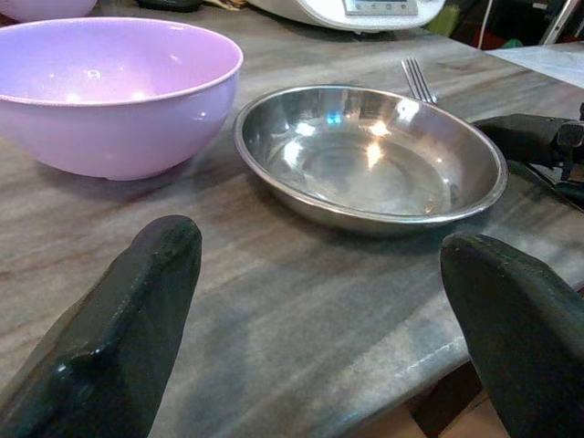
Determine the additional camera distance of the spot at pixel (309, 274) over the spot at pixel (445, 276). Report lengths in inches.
about 3.0 inches
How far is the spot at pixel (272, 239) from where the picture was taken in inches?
about 7.5 inches
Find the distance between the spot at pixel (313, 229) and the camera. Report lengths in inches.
about 7.9 inches
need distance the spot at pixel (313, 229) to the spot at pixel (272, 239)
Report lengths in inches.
about 0.9 inches
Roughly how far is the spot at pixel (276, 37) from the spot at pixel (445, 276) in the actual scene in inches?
about 18.3 inches
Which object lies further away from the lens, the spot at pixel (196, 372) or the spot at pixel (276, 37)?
the spot at pixel (276, 37)
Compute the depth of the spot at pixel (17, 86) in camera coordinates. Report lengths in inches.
about 8.0 inches
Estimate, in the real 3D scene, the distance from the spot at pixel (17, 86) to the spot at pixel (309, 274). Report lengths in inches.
about 7.5 inches
